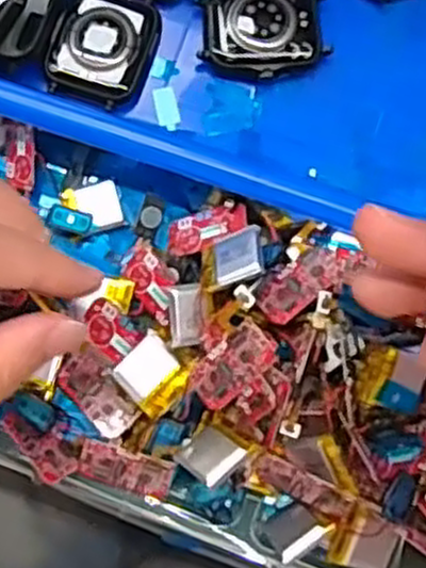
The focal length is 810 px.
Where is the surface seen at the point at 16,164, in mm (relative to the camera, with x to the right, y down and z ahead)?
(-70, -42, 283)

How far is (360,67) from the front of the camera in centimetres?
29.5

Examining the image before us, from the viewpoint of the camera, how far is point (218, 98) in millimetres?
291

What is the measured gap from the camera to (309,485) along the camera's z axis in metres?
0.262

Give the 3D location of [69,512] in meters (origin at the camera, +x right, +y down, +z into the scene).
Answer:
(-0.071, 0.109, 0.413)

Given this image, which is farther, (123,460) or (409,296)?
(123,460)

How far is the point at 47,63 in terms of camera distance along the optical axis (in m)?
0.279

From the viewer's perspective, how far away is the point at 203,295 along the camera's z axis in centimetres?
26.2

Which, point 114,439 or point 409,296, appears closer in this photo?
point 409,296

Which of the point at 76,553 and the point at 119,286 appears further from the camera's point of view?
the point at 76,553

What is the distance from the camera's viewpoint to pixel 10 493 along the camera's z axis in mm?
410

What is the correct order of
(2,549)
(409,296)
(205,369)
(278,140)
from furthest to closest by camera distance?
1. (2,549)
2. (278,140)
3. (205,369)
4. (409,296)

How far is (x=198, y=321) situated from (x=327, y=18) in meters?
0.125

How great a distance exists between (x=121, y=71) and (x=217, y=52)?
0.117 feet

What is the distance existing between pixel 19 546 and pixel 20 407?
164 millimetres

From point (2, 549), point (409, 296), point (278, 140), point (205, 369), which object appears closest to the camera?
point (409, 296)

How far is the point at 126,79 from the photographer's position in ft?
0.934

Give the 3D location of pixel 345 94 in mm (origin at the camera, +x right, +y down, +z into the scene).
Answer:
(48, -69, 294)

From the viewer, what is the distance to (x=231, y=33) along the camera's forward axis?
0.936ft

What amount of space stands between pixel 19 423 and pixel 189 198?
0.311 ft

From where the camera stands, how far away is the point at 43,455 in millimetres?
269

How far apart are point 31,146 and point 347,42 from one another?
123 mm
